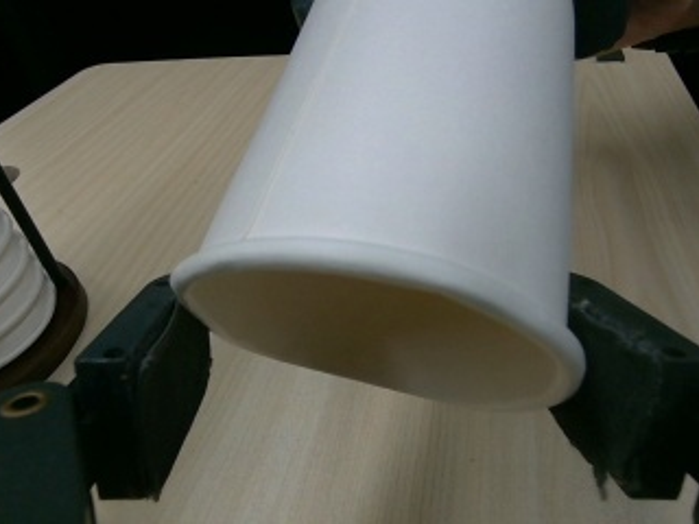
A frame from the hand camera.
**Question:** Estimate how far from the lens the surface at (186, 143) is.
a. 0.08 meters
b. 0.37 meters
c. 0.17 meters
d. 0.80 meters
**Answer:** b. 0.37 meters

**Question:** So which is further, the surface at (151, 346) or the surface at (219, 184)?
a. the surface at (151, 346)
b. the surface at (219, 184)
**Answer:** b. the surface at (219, 184)

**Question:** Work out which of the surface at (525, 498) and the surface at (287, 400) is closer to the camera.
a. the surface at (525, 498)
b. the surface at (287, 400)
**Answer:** a. the surface at (525, 498)

